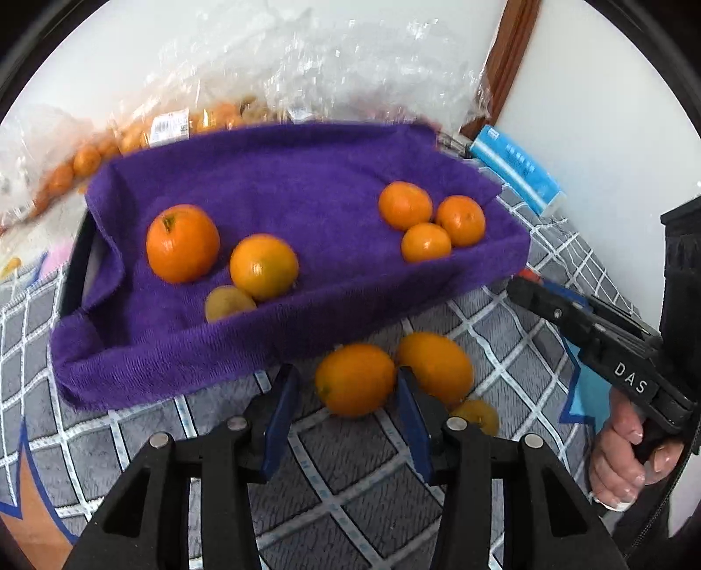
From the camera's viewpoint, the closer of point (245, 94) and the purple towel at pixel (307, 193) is the purple towel at pixel (307, 193).
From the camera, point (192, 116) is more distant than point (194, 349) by 0.12 m.
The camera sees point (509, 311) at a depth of 0.18 m.
